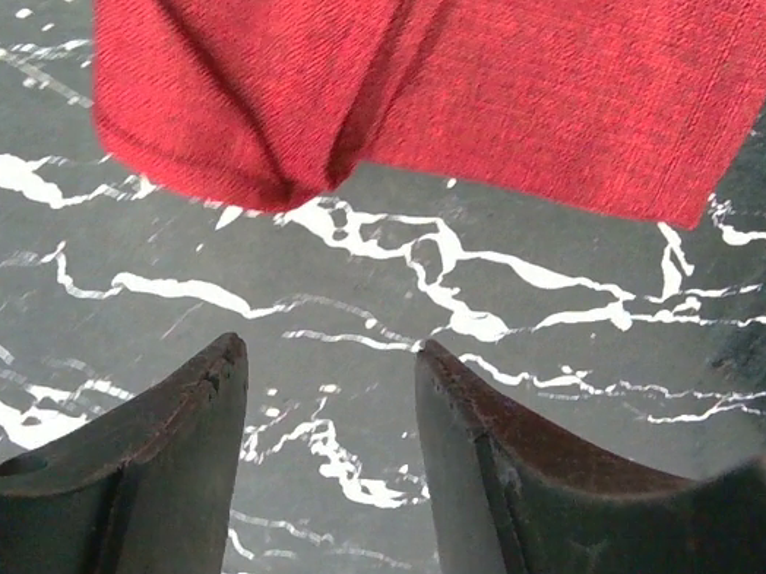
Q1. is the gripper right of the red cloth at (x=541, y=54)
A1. No.

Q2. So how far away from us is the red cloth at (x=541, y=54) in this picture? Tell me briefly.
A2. Looks like 160mm.

